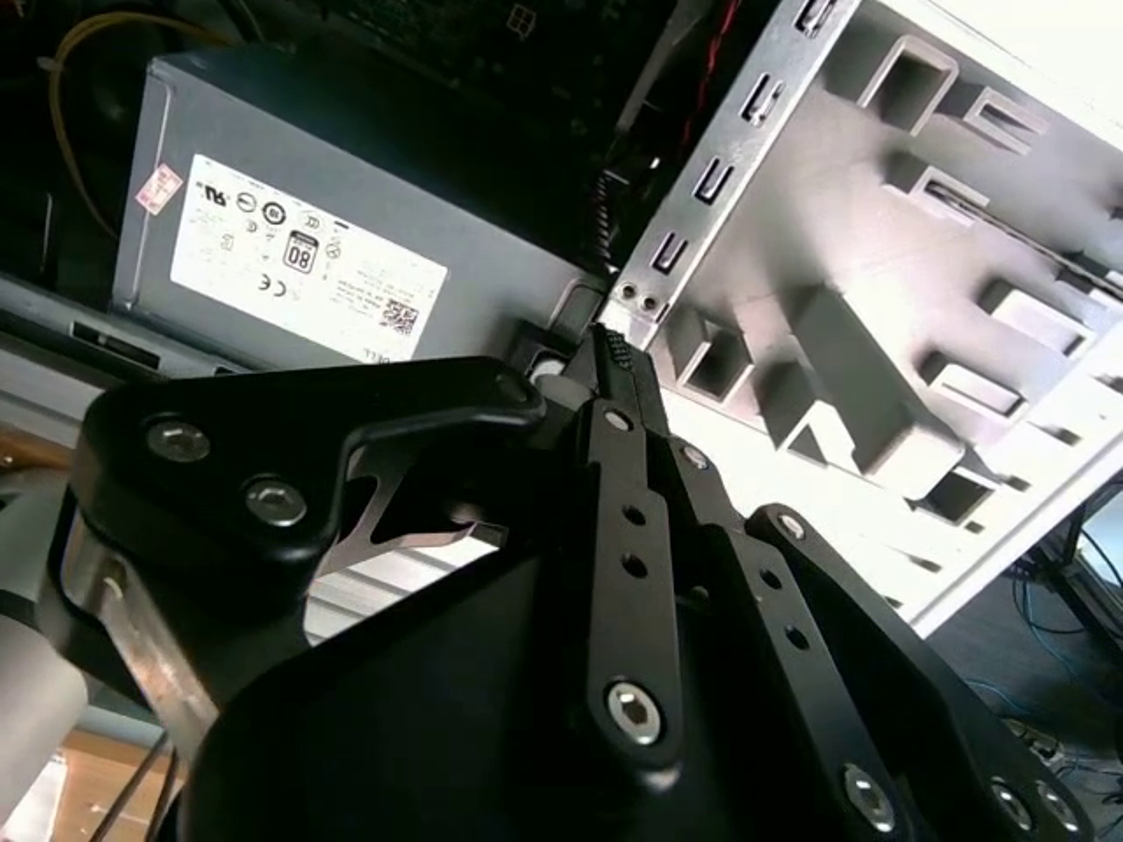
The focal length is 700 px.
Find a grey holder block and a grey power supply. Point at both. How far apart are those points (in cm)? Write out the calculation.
Grey holder block: at (988, 113), depth ≈ 30.2 cm
Grey power supply: at (325, 218), depth ≈ 20.3 cm
Offset in the image plane ≈ 26.8 cm
Depth offset = 30.2 - 20.3 = 9.9 cm
Distance = √(offset in the image plane² + depth offset²) = √(26.8² + 9.9²) = 28.6 cm
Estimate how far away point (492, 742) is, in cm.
6.5
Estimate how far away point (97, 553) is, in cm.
7.6
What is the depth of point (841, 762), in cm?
6.8
